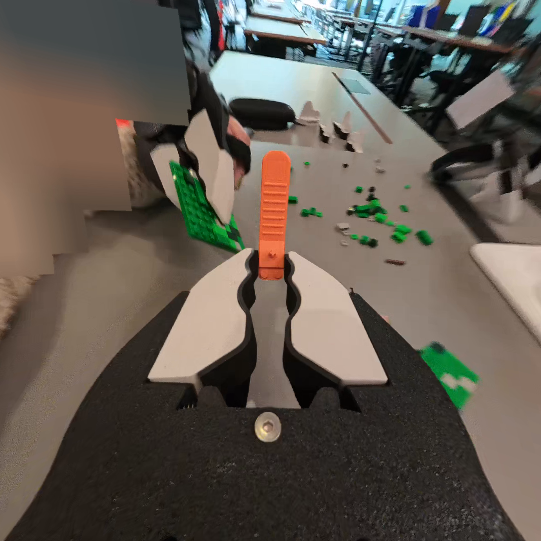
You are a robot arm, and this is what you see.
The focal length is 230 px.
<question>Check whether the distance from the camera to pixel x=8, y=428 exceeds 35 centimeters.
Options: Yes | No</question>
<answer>No</answer>
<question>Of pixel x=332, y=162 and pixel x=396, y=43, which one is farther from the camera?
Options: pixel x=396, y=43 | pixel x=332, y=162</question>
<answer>pixel x=396, y=43</answer>
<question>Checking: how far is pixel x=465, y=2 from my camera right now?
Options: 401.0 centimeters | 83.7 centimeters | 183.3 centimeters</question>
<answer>401.0 centimeters</answer>
